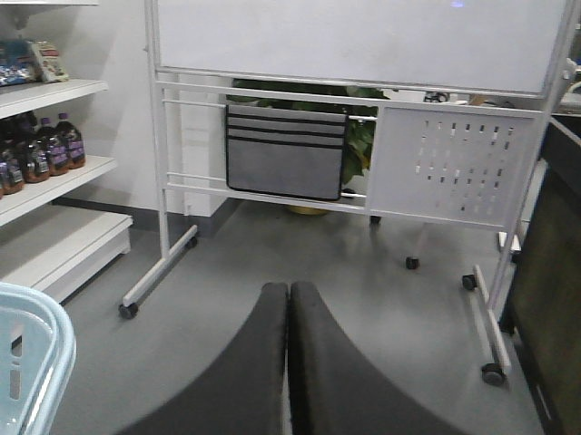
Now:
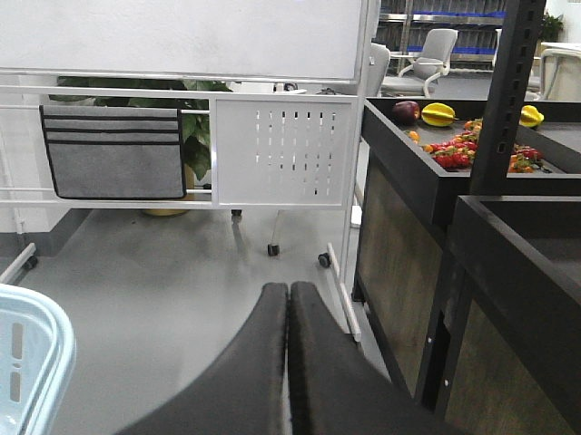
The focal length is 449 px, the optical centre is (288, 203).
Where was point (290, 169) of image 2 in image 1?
[452, 183]
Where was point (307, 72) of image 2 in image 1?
[488, 84]
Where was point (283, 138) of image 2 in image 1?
[449, 150]
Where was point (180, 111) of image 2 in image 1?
[348, 117]
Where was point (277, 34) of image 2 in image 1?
[459, 44]
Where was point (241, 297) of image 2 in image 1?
[378, 306]
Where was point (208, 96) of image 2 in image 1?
[378, 103]
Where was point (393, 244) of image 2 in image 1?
[569, 277]
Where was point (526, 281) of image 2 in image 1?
out of view
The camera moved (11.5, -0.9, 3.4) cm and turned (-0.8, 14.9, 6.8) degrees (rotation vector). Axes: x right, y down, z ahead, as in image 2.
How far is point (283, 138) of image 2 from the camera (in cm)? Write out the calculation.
Match in image 1: (449, 150)
Lens distortion: small
Corrected for the turn = (449, 150) rotated by (0.8, -14.9, -6.8) degrees = (319, 136)
Shift in x = 319 − 283 = 36 px
Pixels from centre = 319 − 288 = 31 px
Depth = (focal length × move right − pixels from centre × move ahead) / shift = (449 × 11.5 − 31 × 3.4) / 36 = (5163.5 − 105.4) / 36 = 5058.1 / 36 = 140.5 cm
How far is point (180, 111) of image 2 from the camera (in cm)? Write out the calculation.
Match in image 1: (348, 117)
Lens distortion: small
Corrected for the turn = (348, 117) rotated by (0.8, -14.9, -6.8) degrees = (220, 111)
Shift in x = 220 − 180 = 40 px
Pixels from centre = 220 − 288 = -68 px
Depth = (focal length × move right − pixels from centre × move ahead) / shift = (449 × 11.5 − (-68) × 3.4) / 40 = (5163.5 − (-231.2)) / 40 = 5394.7 / 40 = 134.9 cm
